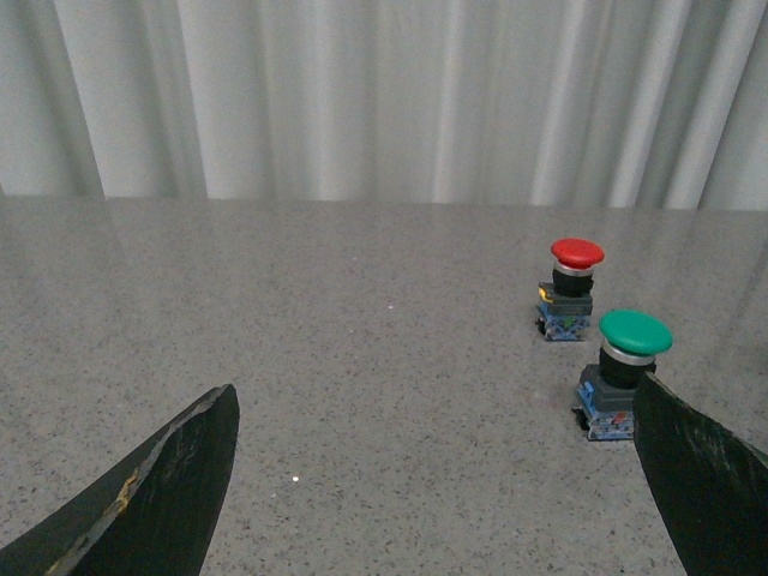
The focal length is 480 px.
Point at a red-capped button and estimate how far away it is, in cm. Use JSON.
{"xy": [574, 252], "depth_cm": 35.7}
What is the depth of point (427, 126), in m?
0.644
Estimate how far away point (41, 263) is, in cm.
50.8
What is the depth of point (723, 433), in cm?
8.0
